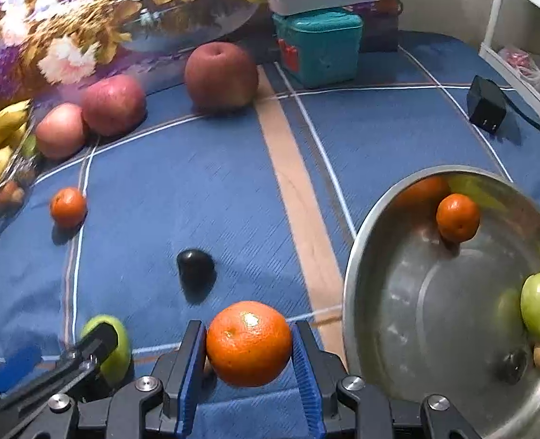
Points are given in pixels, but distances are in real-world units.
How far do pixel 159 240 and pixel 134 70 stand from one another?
24.0 cm

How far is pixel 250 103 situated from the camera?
0.975 feet

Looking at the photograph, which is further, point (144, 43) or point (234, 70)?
point (144, 43)

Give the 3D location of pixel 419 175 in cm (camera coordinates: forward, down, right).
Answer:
(19.8, -3.6, 11.3)

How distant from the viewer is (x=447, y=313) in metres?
0.178

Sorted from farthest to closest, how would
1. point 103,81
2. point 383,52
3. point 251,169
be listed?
point 383,52, point 103,81, point 251,169

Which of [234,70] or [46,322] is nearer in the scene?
[46,322]

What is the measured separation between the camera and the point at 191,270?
0.631 feet

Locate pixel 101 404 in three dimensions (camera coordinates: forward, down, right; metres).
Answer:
(0.063, 0.054, -0.049)

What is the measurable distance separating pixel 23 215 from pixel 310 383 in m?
0.366

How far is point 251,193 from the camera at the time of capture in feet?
0.781

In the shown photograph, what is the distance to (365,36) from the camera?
33.2 cm

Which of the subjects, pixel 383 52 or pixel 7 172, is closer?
pixel 7 172

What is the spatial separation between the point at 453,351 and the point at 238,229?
7.36 inches

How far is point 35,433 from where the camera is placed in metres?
0.041

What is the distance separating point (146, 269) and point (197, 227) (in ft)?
0.175

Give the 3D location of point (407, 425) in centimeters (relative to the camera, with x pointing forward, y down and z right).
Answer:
(6.2, 5.7, 4.2)

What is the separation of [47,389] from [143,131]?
0.917ft

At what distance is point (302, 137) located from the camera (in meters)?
0.265

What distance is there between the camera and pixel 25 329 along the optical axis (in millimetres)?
190

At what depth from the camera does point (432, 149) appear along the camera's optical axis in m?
0.252

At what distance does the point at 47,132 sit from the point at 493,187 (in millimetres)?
460

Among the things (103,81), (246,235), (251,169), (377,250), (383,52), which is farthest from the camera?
(383,52)
